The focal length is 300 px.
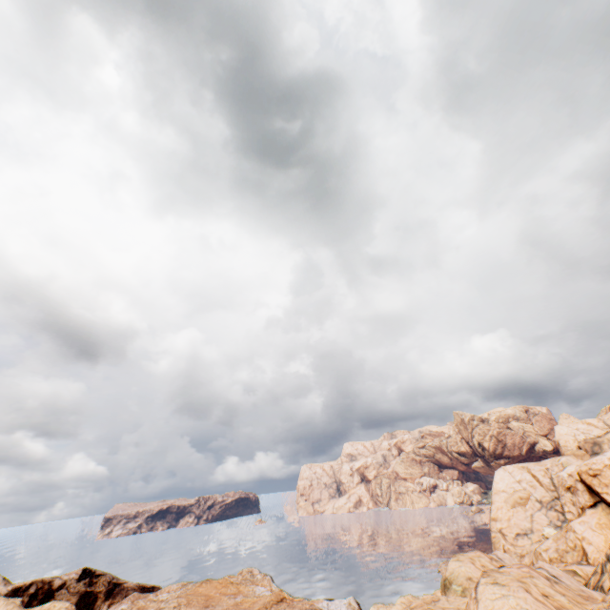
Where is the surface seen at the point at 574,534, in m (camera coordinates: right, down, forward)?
(51.89, 44.18, 58.78)

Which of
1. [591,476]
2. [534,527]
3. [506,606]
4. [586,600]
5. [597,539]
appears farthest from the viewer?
[534,527]

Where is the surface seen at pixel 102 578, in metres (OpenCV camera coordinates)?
(-44.45, 59.93, 66.94)

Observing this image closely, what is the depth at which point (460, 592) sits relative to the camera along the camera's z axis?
41312mm

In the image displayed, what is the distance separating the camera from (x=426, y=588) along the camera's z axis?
2459 inches

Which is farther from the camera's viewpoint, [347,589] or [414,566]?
[414,566]

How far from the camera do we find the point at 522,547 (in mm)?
71000

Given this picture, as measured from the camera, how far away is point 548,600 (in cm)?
2444

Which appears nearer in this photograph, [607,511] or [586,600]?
[586,600]

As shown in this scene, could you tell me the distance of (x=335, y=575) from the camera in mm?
75688

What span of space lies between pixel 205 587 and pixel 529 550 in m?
71.0

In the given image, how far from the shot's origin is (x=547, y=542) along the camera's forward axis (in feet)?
202

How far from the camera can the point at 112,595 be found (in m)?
65.9

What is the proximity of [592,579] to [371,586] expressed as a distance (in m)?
49.6

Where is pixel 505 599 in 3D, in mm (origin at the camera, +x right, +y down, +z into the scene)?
(16332, 23936, 24828)

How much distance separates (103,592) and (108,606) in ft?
9.28

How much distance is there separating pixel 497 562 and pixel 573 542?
24.7 meters

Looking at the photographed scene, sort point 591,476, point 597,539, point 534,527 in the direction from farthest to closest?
point 534,527 → point 591,476 → point 597,539

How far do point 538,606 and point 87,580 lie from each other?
3281 inches

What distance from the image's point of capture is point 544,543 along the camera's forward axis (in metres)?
62.0

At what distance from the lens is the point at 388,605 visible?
159ft

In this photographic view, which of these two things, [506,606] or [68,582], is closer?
[506,606]

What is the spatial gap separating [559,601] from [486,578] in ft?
17.0
